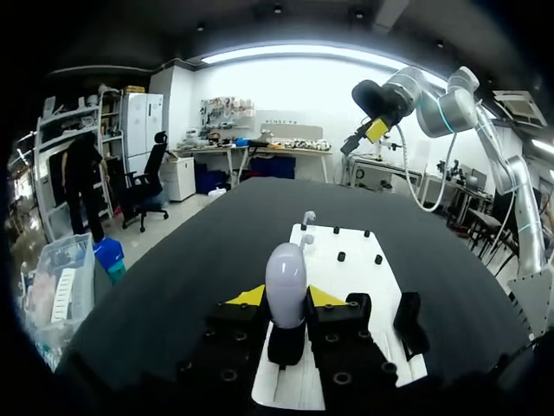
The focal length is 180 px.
The spot at pixel (441, 266) vs the stand located at (286, 342), which is nearer the lens? Answer in JSON.
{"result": "stand located at (286, 342)"}
How far from the camera would you say the earbud case located at (286, 277) is? Give it in inches. A rough figure will do. Answer in JSON.
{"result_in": 3}
Give an estimate of the distance between the earbud case located at (286, 277) and the stand located at (286, 342). Give it in inches. A rough figure will do. Answer in JSON.
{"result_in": 3}
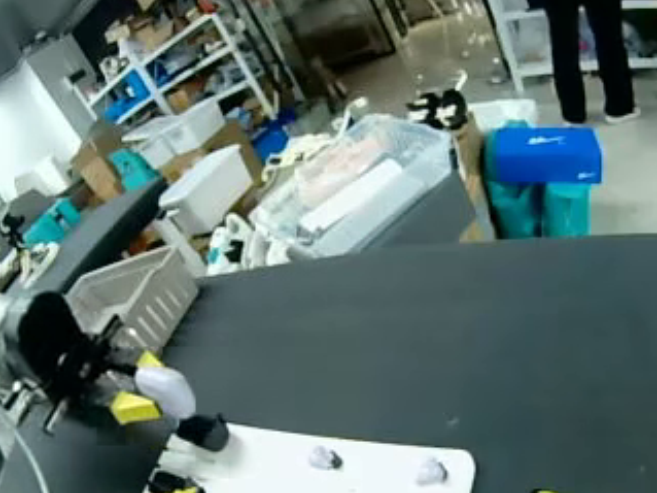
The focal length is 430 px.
The case located at (167, 380) vs the spot at pixel (44, 207), which is nearer the lens? Answer in JSON.
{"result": "case located at (167, 380)"}
How far from the camera would you say the spot at pixel (66, 287) is? Give it in inches. A rough figure will do. Answer in JSON.
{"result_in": 48}
Give an estimate of the distance between the spot at pixel (511, 217) and the case located at (167, 380). Give it in inches. A rough figure will do. Answer in JSON.
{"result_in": 49}
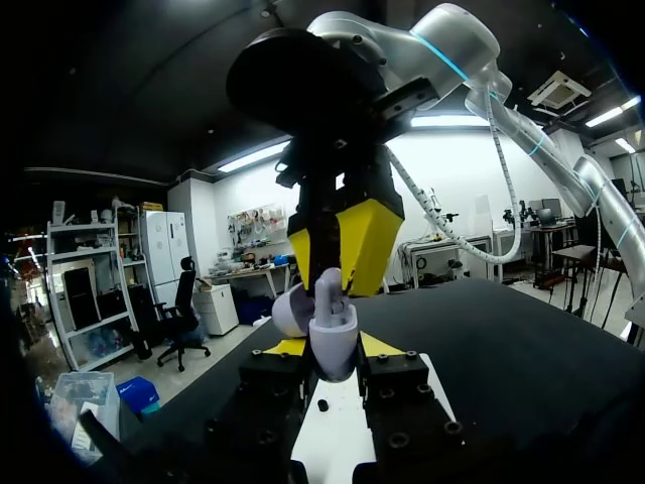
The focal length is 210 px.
The spot at pixel (394, 277) vs the pale lilac rounded earbud case located at (332, 327), which is nearer the lens? Answer in JSON.
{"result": "pale lilac rounded earbud case located at (332, 327)"}
How far from the camera would you say the spot at pixel (472, 123) is? Give it in inches. A rough figure will do. Answer in JSON.
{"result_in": 93}
Give an estimate of the distance between the pale lilac rounded earbud case located at (332, 327) and the spot at pixel (487, 144). Give it in inches. A rough figure will do. Answer in JSON.
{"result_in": 158}
